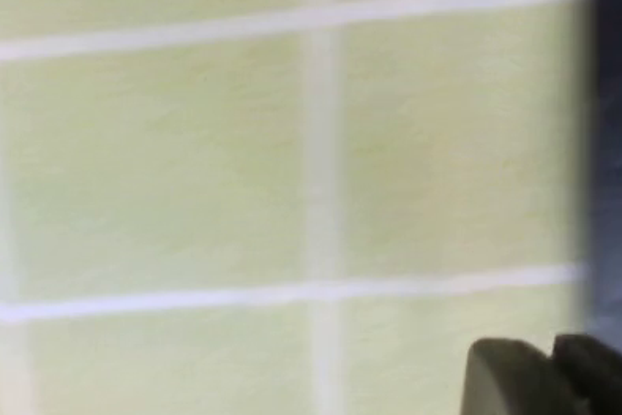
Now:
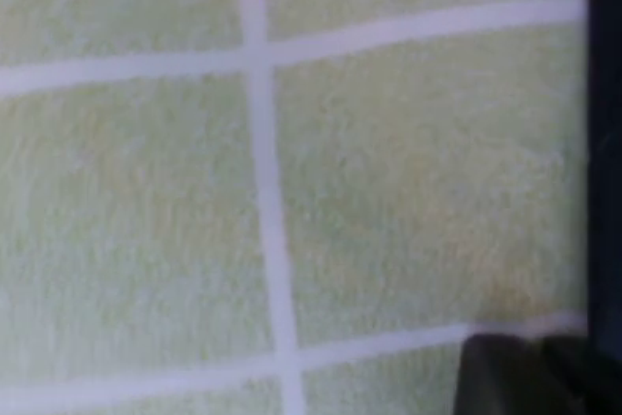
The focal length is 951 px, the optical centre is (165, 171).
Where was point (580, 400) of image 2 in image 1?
on the gripper
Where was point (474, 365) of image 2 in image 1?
on the gripper
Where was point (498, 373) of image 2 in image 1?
on the gripper
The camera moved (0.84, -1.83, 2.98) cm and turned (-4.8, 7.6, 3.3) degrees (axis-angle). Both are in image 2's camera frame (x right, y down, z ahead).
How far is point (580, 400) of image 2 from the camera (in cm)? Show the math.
In image 1: it moves with the camera, so can't triangulate
Estimated depth ≈ 9.5 cm
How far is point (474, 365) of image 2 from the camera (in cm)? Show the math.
In image 1: it moves with the camera, so can't triangulate
Estimated depth ≈ 11.0 cm
